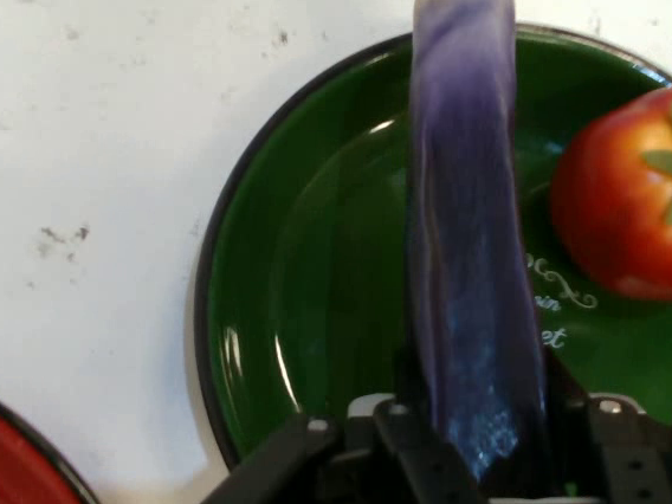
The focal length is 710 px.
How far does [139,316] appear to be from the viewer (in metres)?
0.263

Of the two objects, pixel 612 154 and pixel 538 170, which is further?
pixel 538 170

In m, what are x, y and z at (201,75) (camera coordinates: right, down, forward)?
(-0.055, -0.072, 0.295)

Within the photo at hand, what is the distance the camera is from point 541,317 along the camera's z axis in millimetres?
275

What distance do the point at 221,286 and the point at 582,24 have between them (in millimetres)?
204

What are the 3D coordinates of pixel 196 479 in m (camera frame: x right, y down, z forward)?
(-0.048, 0.079, 0.247)

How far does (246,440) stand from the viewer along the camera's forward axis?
0.741ft

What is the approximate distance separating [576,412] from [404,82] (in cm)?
16.7

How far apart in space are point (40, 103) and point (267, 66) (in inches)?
3.55

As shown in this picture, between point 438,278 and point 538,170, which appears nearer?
point 438,278

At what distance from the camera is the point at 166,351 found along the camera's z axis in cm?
26.0

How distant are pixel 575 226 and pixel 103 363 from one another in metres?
0.174

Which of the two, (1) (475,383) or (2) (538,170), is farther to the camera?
(2) (538,170)

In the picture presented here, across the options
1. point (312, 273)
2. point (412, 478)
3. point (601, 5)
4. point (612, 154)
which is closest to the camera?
point (412, 478)

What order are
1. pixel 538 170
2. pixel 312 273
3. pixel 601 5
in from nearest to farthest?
1. pixel 312 273
2. pixel 538 170
3. pixel 601 5

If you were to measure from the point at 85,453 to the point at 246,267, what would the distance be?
8.4 cm

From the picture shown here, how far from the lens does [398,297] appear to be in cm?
27.0

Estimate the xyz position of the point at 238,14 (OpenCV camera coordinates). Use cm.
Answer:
(-4.1, -10.0, 30.5)

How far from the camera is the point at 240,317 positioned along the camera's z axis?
9.55 inches

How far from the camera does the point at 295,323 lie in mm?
259

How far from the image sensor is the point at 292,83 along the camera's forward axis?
298mm

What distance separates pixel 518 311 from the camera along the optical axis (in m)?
0.157

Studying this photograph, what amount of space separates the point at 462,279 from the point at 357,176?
0.410 feet
